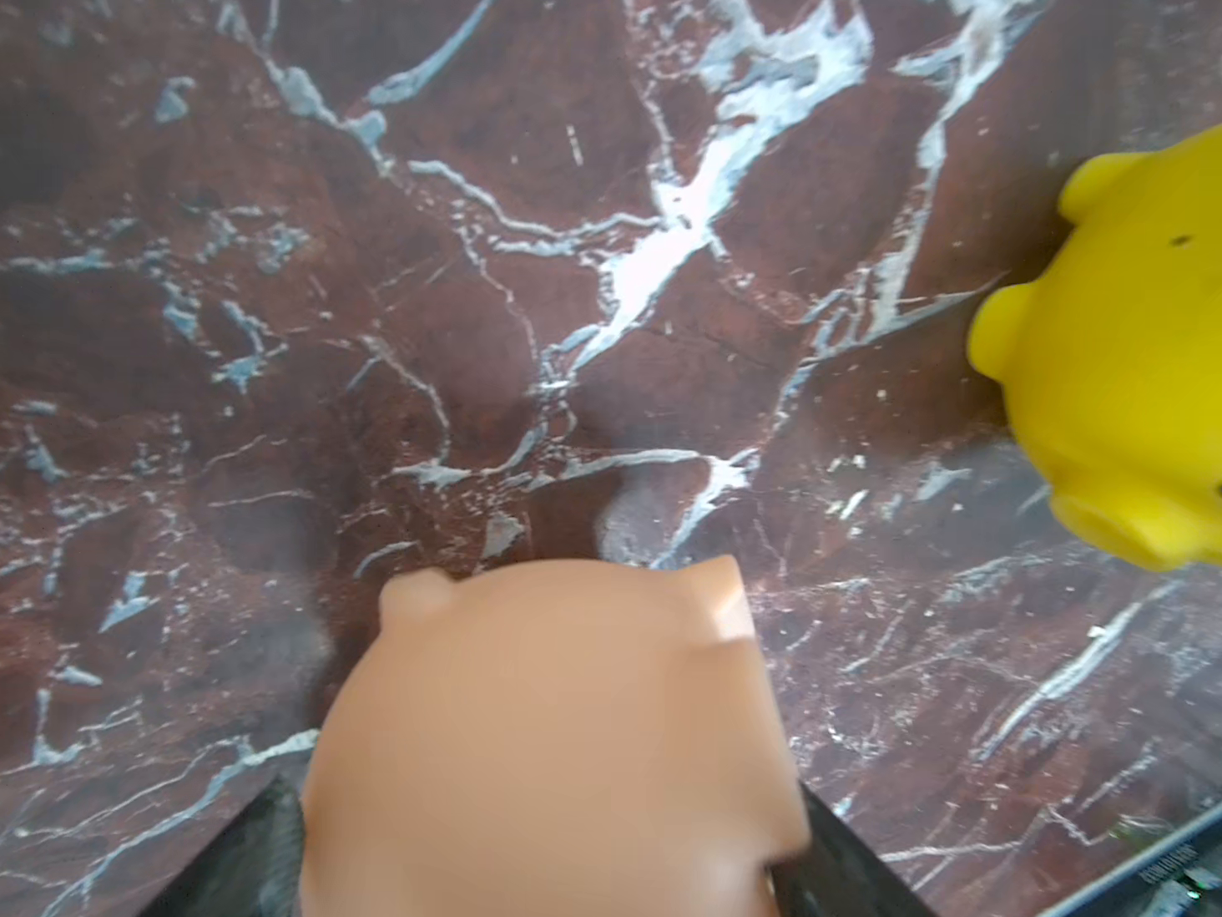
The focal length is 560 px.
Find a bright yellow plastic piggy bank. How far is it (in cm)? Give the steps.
Location: (1157, 356)
Edge pixels: (1150, 154), (1150, 569)
Size in pixels = 569 - 154 = 415 px
Physical size: about 10.9 cm
Distance from the camera = focal length * physical size / size in pixels = 560 * 10.9 / 415 = 14.7 cm
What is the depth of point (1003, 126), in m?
0.168
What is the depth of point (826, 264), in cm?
16.5
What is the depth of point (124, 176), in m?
0.112
